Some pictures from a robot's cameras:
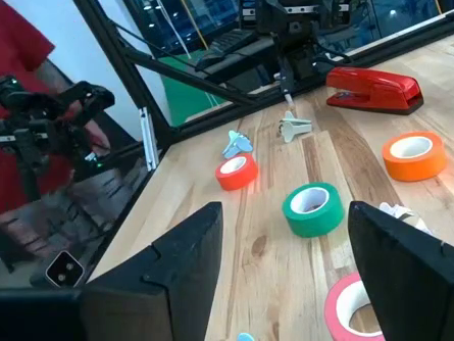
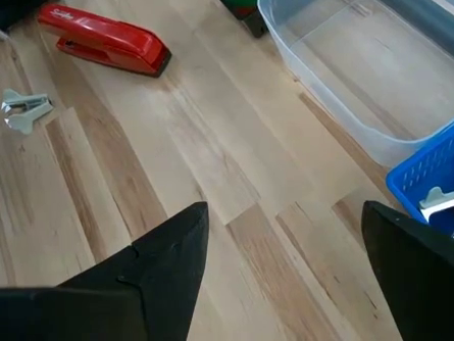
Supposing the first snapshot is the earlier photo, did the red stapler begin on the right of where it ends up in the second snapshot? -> Yes.
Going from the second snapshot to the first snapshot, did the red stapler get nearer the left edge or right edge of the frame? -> Right edge.
